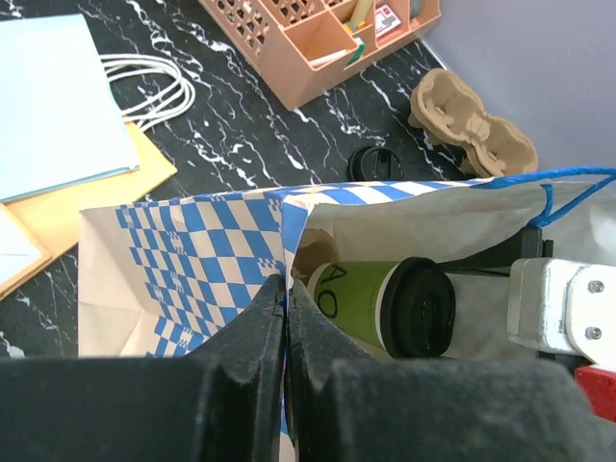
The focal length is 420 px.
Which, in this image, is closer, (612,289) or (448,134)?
(612,289)

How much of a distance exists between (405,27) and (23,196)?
0.568 meters

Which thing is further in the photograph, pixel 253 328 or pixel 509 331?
pixel 509 331

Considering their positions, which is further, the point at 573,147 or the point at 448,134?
the point at 573,147

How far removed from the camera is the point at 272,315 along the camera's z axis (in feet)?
0.339

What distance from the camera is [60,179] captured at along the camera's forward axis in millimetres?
416

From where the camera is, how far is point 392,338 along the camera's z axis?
329 millimetres

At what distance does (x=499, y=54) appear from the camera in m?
0.681

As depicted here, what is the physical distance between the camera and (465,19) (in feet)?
2.246

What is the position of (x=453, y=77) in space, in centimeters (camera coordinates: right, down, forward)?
(21.6, -22.7, 62.4)

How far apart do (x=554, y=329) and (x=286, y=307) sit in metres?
0.132

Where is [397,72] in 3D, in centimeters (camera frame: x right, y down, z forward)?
(14.3, -25.1, 66.5)

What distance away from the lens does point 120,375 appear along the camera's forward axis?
0.032 meters

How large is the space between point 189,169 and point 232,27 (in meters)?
0.213

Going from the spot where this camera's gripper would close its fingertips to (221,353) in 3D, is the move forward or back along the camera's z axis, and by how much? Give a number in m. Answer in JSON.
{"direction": "back", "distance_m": 0.071}

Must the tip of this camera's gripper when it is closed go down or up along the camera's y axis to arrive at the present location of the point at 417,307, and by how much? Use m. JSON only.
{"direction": "down", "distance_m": 0.041}

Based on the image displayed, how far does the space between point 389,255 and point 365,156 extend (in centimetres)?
23.3

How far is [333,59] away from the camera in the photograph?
53.6 centimetres

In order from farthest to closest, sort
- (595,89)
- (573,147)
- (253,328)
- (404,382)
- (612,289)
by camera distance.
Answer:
(573,147) → (595,89) → (612,289) → (253,328) → (404,382)

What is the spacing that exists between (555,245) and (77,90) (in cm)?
48.4

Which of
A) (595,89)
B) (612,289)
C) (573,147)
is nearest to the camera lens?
(612,289)

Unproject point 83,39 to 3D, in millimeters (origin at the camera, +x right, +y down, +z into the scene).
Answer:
(-260, -222, 470)

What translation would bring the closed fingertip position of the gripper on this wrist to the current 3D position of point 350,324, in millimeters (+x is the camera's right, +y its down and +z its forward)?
(44, 60, 205)

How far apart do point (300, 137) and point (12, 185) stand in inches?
13.22

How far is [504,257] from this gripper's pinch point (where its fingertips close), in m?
0.185

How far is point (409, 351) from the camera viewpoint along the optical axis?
329 mm

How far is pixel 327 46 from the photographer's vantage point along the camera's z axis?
560 millimetres
